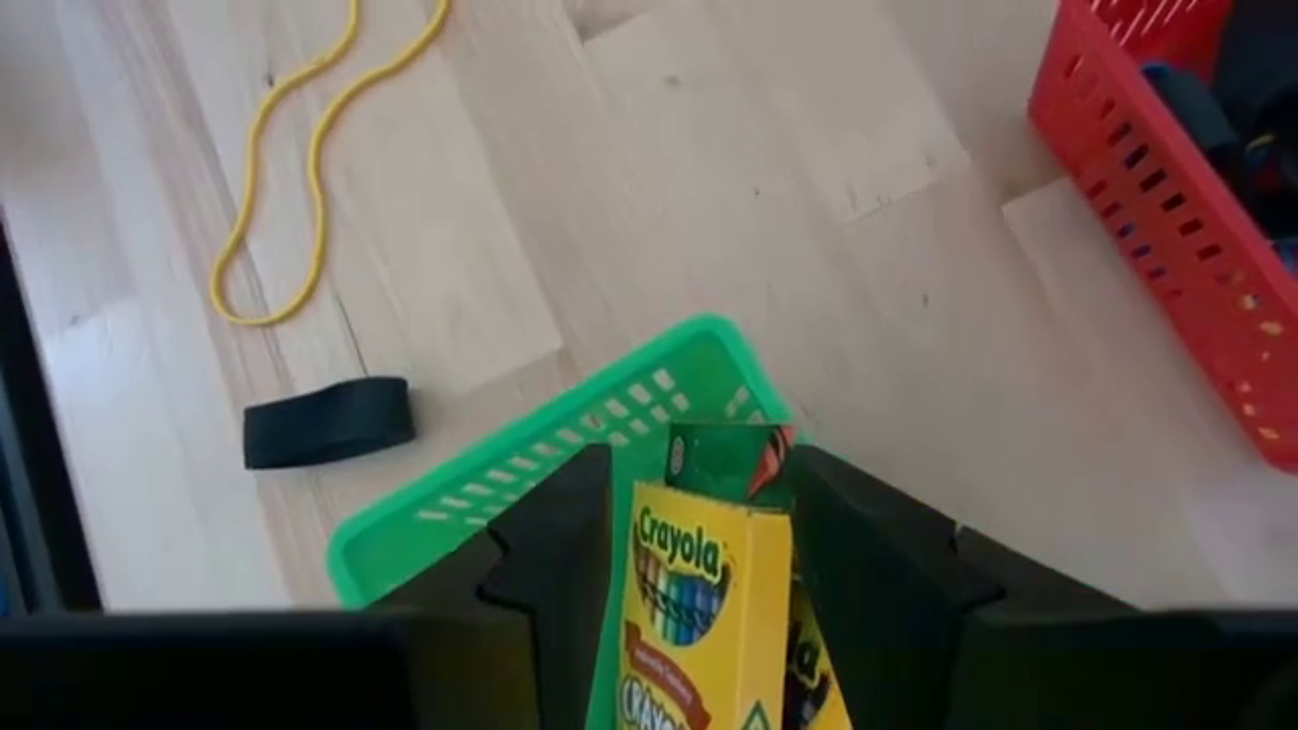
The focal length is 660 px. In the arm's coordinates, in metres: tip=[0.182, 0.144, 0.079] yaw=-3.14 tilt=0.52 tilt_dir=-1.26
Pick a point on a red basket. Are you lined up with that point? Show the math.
Red basket: at (1191, 244)
Spot straight below the gripper: (726, 468)
Error right in the picture ≈ 0.112 m
Error up in the picture ≈ 0.054 m
Picture right, in the arm's axes = (cos(yaw), sin(yaw)) = (cos(-3.14), sin(-3.14)) = (-1.000, -0.002)
Picture up, in the arm's axes = (-sin(yaw), cos(yaw)) = (0.002, -1.000)
Move = error right · picture right + error up · picture up = 0.112 · (-1.000, -0.002) + 0.054 · (0.002, -1.000) = (-0.112, -0.054) m
Goal = tip + move = (0.182, 0.144) + (-0.112, -0.054) = (0.070, 0.090) m
Distance to move = √((-0.112)² + (-0.054)²) = 0.124 m
Lined up (within 0.02 m)? 0.124 ≥ 0.02, so no
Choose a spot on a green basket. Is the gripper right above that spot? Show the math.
Green basket: at (692, 378)
Spot straight below the gripper: (726, 468)
Error right in the picture ≈ -0.008 m
Error up in the picture ≈ 0.022 m
Picture right, in the arm's axes = (cos(yaw), sin(yaw)) = (cos(-3.14), sin(-3.14)) = (-1.000, -0.002)
Picture up, in the arm's axes = (-sin(yaw), cos(yaw)) = (0.002, -1.000)
Move = error right · picture right + error up · picture up = -0.008 · (-1.000, -0.002) + 0.022 · (0.002, -1.000) = (0.008, -0.022) m
Goal = tip + move = (0.182, 0.144) + (0.008, -0.022) = (0.190, 0.122) m
Distance to move = √(0.008² + (-0.022)²) = 0.023 m
Lined up (within 0.02 m)? 0.023 ≥ 0.02, so no
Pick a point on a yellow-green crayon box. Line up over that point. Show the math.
Yellow-green crayon box: at (704, 601)
Spot straight below the gripper: (726, 468)
Error right in the picture ≈ -0.004 m
Error up in the picture ≈ -0.029 m
Picture right, in the arm's axes = (cos(yaw), sin(yaw)) = (cos(-3.14), sin(-3.14)) = (-1.000, -0.002)
Picture up, in the arm's axes = (-sin(yaw), cos(yaw)) = (0.002, -1.000)
Move = error right · picture right + error up · picture up = -0.004 · (-1.000, -0.002) + (-0.029) · (0.002, -1.000) = (0.004, 0.029) m
Goal = tip + move = (0.182, 0.144) + (0.004, 0.029) = (0.186, 0.173) m
Distance to move = √(0.004² + 0.029²) = 0.029 m
Lined up before the move (within 0.02 m)? 0.029 ≥ 0.02, so no
